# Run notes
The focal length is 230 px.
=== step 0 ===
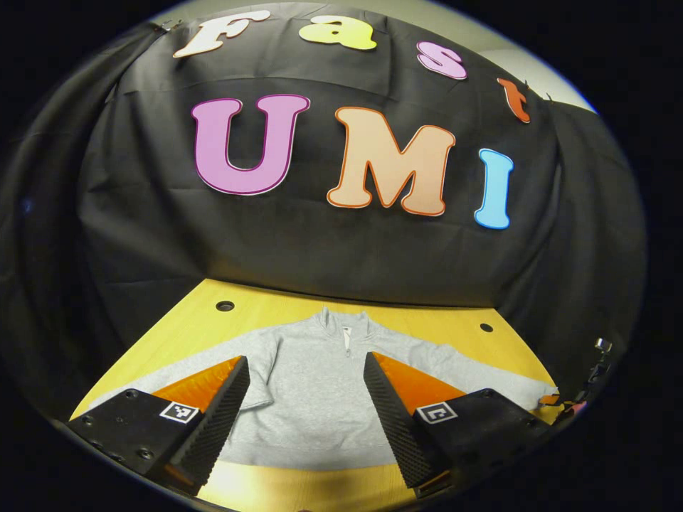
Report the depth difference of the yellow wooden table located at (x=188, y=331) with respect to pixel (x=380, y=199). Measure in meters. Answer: -0.142 m.
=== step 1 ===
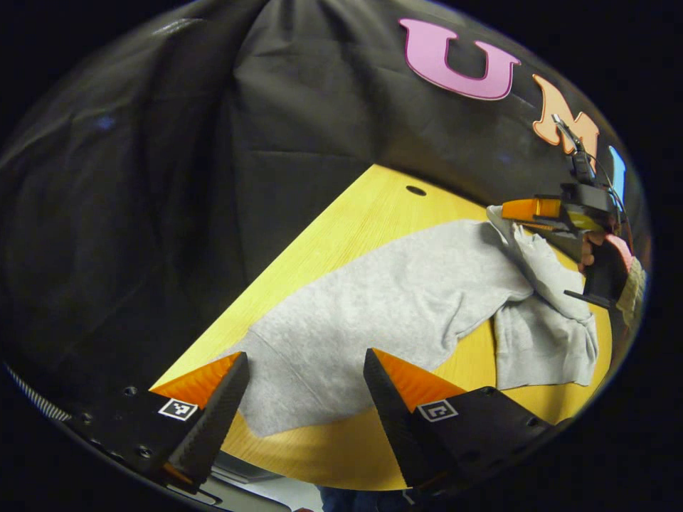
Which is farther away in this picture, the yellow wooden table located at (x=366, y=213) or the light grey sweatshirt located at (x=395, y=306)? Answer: The yellow wooden table.
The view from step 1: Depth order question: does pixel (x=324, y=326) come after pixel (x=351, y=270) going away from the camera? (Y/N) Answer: N.
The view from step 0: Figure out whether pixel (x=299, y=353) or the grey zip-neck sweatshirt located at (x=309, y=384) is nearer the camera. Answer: The grey zip-neck sweatshirt located at (x=309, y=384).
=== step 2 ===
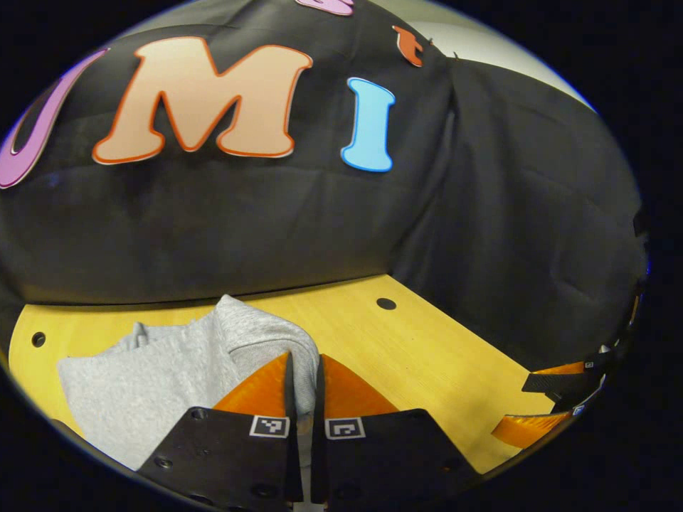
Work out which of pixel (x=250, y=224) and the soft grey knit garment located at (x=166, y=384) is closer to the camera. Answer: The soft grey knit garment located at (x=166, y=384).
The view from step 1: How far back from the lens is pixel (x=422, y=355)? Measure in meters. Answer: 0.174 m.
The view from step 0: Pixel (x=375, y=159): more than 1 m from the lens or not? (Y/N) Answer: N.
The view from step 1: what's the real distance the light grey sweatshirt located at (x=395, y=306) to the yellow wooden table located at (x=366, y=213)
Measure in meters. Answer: 0.200 m.
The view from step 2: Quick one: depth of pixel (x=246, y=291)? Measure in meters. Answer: 0.415 m.
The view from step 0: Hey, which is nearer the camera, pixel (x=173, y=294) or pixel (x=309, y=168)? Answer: Pixel (x=309, y=168).
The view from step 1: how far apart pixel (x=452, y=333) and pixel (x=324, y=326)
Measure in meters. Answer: 0.129 m.
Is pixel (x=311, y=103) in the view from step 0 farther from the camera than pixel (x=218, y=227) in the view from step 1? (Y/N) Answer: N.
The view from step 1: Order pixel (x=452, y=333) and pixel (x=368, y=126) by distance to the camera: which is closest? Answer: Pixel (x=452, y=333).
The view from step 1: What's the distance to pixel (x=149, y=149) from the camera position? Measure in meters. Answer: 0.230 m.
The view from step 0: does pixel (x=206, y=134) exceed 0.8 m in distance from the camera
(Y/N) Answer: N.
